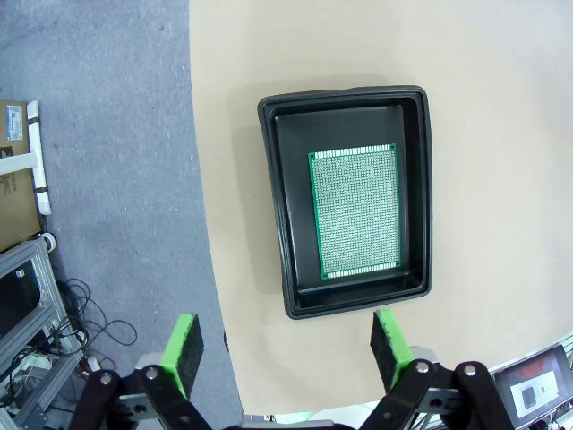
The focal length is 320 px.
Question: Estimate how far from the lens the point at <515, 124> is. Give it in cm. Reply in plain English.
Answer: It's about 27.5 cm away.

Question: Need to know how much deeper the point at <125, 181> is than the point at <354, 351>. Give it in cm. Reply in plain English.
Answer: 80.1 cm.

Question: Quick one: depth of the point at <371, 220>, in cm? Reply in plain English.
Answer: It's about 29.3 cm away.

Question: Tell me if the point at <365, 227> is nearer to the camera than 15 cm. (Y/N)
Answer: N

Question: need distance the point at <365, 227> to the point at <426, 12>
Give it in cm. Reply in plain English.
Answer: approx 22.0 cm

